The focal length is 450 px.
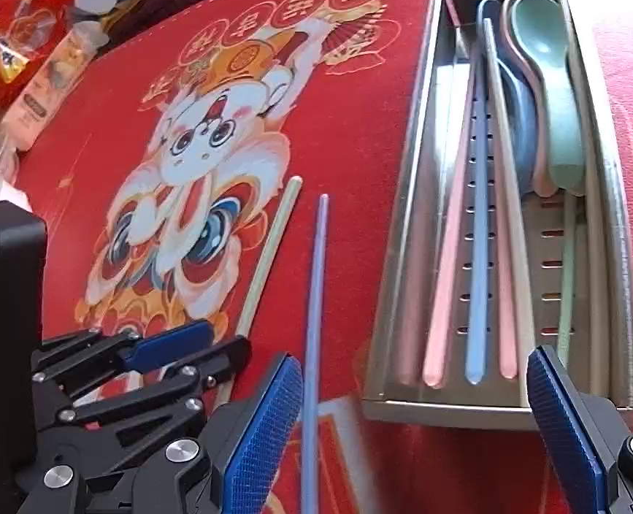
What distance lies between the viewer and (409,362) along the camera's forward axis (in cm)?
17.7

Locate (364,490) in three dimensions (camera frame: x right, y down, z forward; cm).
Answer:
(1.7, 10.3, 18.1)

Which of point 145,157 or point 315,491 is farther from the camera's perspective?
point 145,157

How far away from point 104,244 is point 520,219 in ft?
1.163

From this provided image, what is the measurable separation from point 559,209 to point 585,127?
0.137ft

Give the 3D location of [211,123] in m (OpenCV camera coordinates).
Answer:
(-0.098, -0.118, 0.387)

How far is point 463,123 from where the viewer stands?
0.791ft

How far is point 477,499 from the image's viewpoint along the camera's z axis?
155 mm

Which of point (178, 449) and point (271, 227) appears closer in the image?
point (178, 449)

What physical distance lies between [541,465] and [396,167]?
0.178 m

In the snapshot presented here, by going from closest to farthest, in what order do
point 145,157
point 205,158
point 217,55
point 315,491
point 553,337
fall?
point 553,337 → point 315,491 → point 205,158 → point 145,157 → point 217,55

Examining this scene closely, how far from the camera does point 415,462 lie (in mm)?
176

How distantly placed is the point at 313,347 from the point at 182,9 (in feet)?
2.831

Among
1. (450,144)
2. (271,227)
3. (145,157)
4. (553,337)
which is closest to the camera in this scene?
(553,337)

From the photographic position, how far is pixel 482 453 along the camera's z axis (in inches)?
6.42

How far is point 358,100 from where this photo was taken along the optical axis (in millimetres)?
301

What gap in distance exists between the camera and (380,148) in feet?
0.882

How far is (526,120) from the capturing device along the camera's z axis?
0.661 feet

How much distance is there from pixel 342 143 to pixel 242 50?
0.225m

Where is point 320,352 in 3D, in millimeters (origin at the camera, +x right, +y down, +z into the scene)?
(1, 48, 224)

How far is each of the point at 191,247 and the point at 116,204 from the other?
0.494ft

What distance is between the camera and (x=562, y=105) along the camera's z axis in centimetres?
17.9

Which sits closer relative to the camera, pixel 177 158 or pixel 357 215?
pixel 357 215
